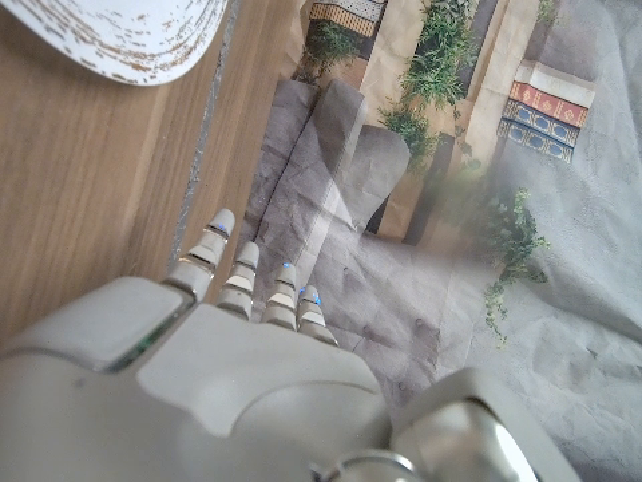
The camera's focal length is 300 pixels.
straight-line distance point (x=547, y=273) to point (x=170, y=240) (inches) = 24
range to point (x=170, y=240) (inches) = 10
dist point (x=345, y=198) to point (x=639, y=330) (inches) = 22
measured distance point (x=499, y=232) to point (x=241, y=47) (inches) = 19
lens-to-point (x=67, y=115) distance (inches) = 5
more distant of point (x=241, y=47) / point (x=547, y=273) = point (x=547, y=273)
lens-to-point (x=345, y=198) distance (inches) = 22
